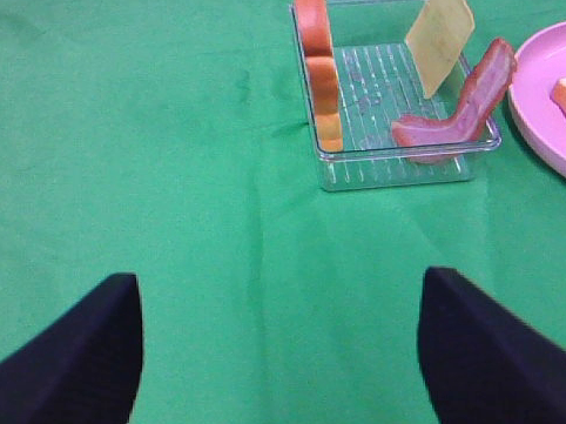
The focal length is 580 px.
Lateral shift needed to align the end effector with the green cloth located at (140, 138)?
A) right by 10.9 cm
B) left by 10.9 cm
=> B) left by 10.9 cm
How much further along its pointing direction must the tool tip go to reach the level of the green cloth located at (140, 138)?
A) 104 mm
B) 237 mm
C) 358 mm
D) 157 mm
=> C) 358 mm
